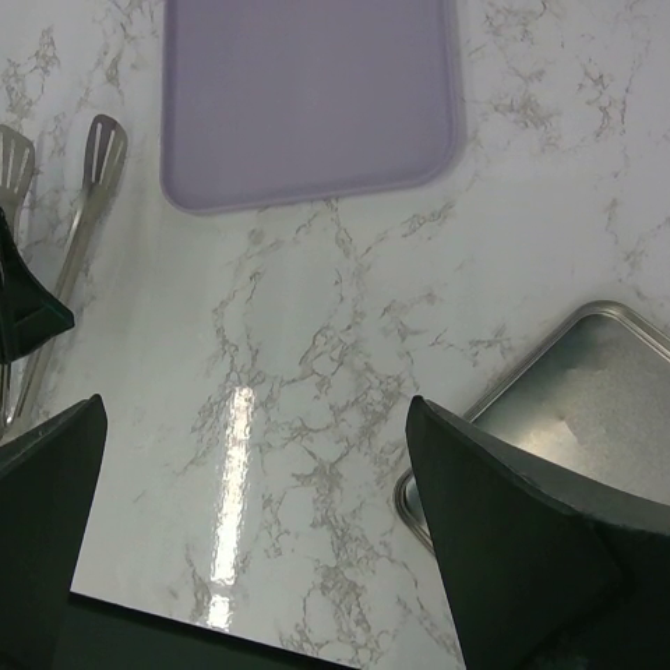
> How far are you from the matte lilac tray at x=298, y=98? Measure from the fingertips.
33.3 centimetres.
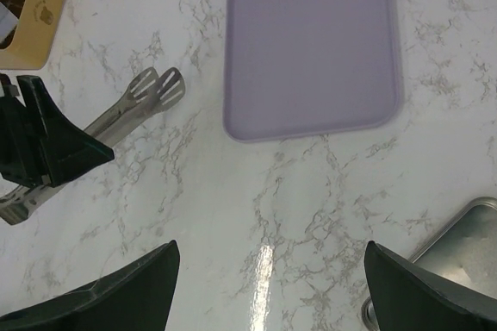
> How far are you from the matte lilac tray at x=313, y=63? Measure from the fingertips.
35.0 centimetres.
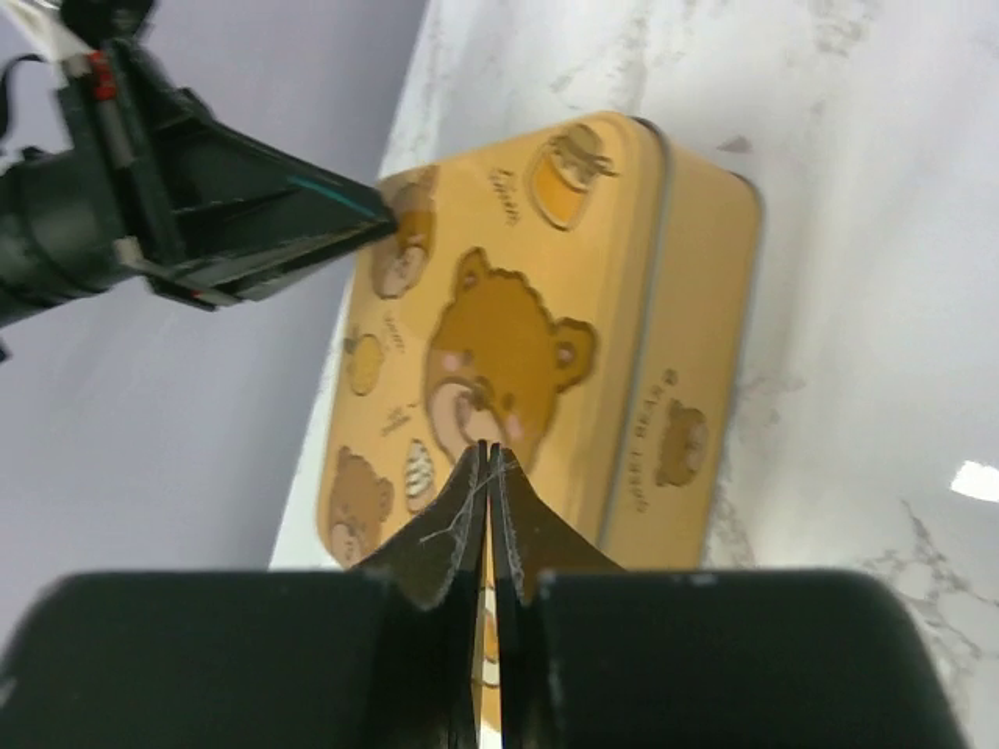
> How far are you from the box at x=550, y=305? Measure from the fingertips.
5.3 centimetres.
